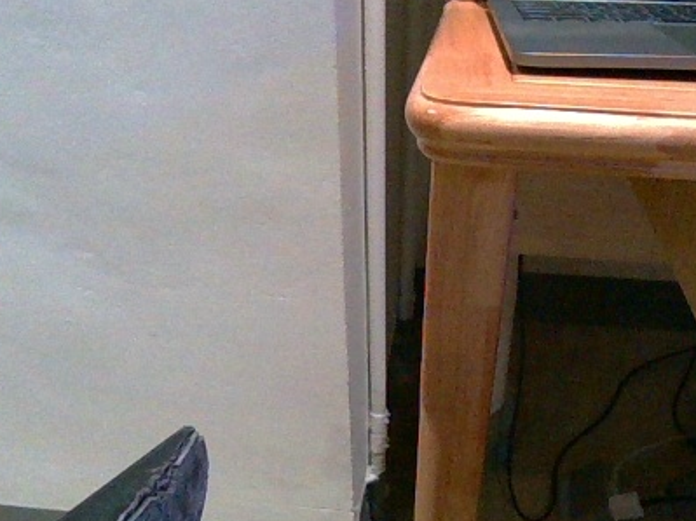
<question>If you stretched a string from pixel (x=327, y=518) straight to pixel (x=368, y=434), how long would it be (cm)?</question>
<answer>12.1 cm</answer>
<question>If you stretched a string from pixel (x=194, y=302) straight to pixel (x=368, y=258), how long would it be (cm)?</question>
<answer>18.5 cm</answer>
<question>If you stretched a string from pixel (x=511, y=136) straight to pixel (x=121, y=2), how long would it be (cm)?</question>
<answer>42.7 cm</answer>
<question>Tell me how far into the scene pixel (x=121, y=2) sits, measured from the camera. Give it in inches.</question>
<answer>23.3 in</answer>
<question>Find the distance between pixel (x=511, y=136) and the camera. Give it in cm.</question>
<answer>28.2 cm</answer>
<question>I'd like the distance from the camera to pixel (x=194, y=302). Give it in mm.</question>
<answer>725 mm</answer>
